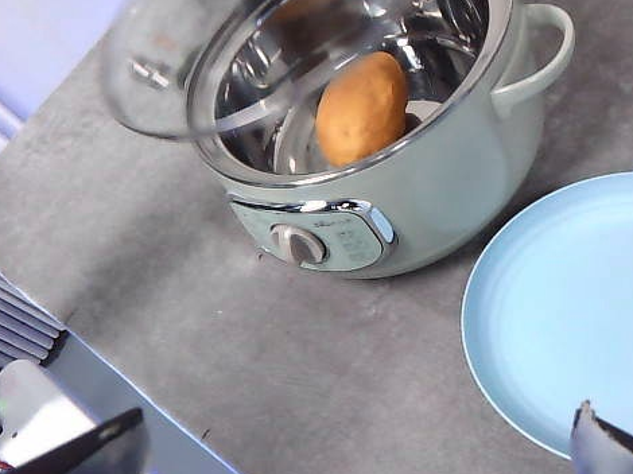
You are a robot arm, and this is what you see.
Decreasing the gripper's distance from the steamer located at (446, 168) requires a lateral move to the right.
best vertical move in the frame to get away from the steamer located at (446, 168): down
